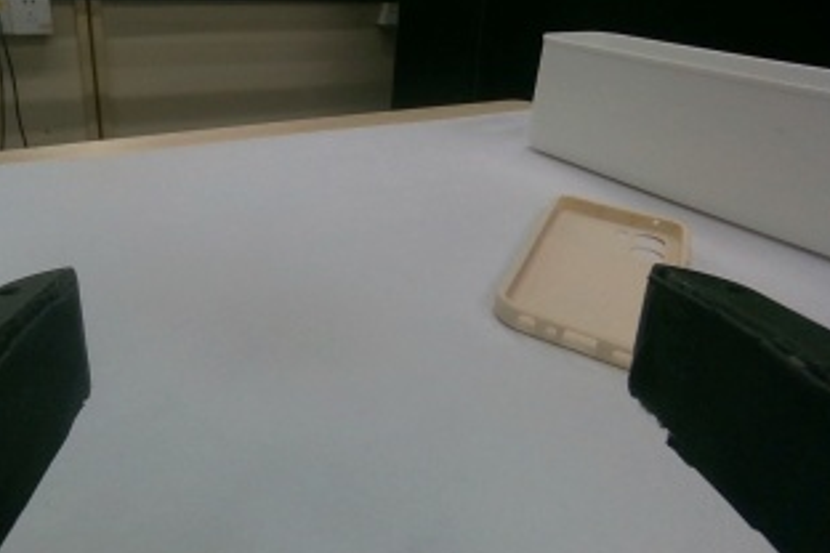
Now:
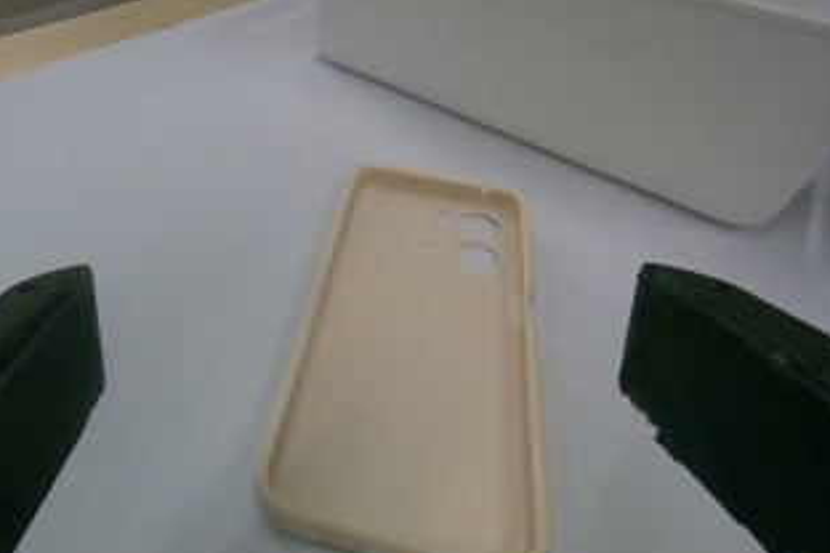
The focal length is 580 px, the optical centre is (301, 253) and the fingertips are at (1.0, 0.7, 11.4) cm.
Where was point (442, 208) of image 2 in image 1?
[621, 229]
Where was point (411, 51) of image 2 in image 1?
[605, 142]
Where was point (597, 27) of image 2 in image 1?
[750, 119]
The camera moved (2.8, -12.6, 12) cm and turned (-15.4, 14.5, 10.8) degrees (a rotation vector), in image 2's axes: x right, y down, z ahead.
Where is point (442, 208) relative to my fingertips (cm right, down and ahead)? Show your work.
In image 1: (621, 229)
Lens distortion: small
Corrected for the turn = (621, 229) rotated by (15.4, -14.5, -10.8) degrees = (439, 33)
Shift in y = 33 - 208 = -175 px
Pixels from centre = 33 - 253 = -220 px
Depth = (focal length * move down - pixels from centre * move ahead) / shift = (580 * (-12.6) - (-220) * 12) / (-175) = (-7308 - (-2640)) / (-175) = -4668 / (-175) = 26.7 cm
Right of the camera = (x - centre x) * depth / focal length = (442 - 301) * 26.7 / 580 = 6.5 cm
Down from the camera = (y - centre y) * depth / focal length = (208 - 253) * 26.7 / 580 = -2.1 cm
From the fingertips = (right, down, depth) - fingertips = (6.5, -2.1, 26.7) - (1.0, 0.7, 11.4) = (5.5, -2.8, 15.3) cm
If I closed now, would that point be between the fingertips? no
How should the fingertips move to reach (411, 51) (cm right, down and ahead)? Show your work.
In image 1: (605, 142)
Lens distortion: small
Corrected for the turn = (605, 142) rotated by (15.4, -14.5, -10.8) degrees = (417, -58)
Shift in y = -58 - 51 = -109 px
Pixels from centre = -58 - 253 = -311 px
Depth = (focal length * move down - pixels from centre * move ahead) / shift = (580 * (-12.6) - (-311) * 12) / (-109) = (-7308 - (-3732)) / (-109) = -3576 / (-109) = 32.8 cm
Right of the camera = (x - centre x) * depth / focal length = (411 - 301) * 32.8 / 580 = 6.2 cm
Down from the camera = (y - centre y) * depth / focal length = (51 - 253) * 32.8 / 580 = -11.4 cm
From the fingertips = (right, down, depth) - fingertips = (6.2, -11.4, 32.8) - (1.0, 0.7, 11.4) = (5.2, -12.1, 21.4) cm
If I closed now, would that point be between the fingertips? no
